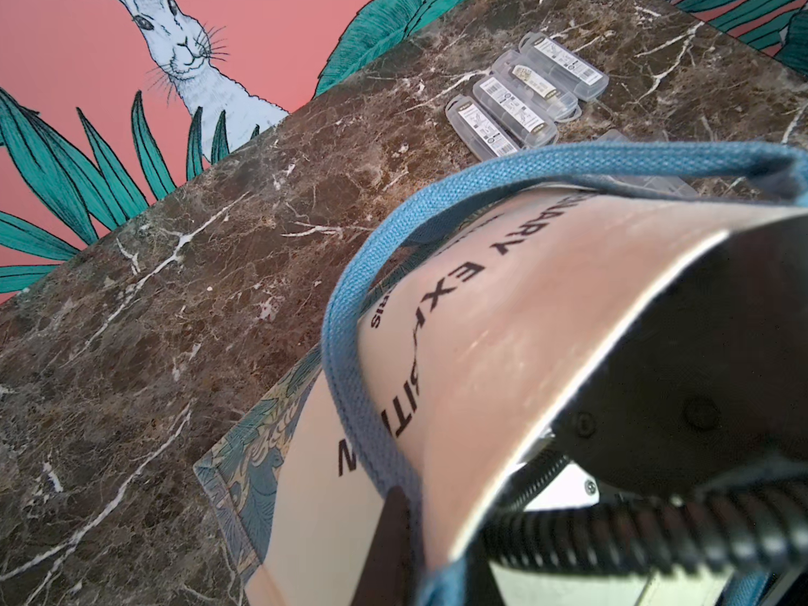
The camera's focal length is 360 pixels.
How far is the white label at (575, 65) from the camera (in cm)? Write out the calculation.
True size ≈ 10.2 cm
Opposite edges: (539, 41), (597, 81)
Size in the image = √((597 − 539)² + (81 − 41)²) = 70 px
Depth = focal length × true size ÷ size in the image = 360 × 10.2 ÷ 70 = 52.5 cm
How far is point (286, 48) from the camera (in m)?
0.499
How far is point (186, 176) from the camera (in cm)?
52.1
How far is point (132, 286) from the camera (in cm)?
46.2
